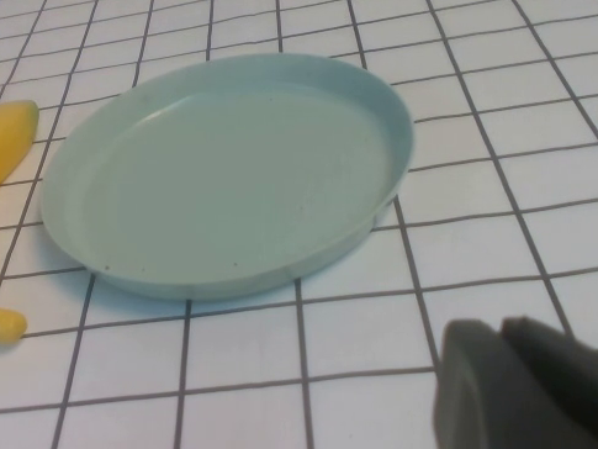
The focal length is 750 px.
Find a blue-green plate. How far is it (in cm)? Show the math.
Pixel: (233, 174)
Edges: (43, 220), (412, 135)
Span in the image = sqrt((412 - 43)**2 + (220 - 135)**2) = 379 px
Real span ~ 19.4 cm
Depth = focal length * real span / span in the image = 750 * 19.4 / 379 = 38.4 cm
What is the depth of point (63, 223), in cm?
39.5
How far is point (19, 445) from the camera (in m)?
0.305
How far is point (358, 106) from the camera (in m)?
0.424
